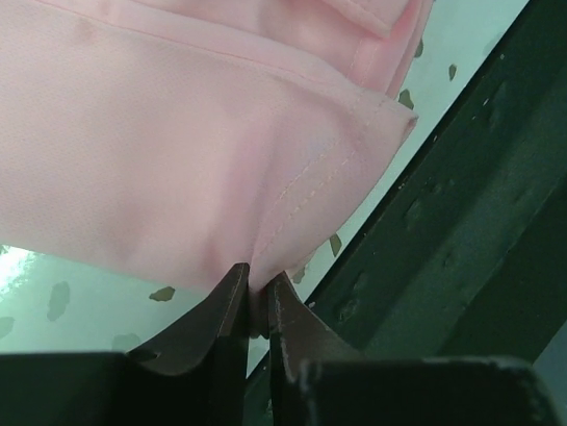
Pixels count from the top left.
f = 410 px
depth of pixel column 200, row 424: 61 mm
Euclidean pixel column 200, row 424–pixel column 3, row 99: 140 mm
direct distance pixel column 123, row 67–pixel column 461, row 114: 140 mm
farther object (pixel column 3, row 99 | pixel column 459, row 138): pixel column 459, row 138
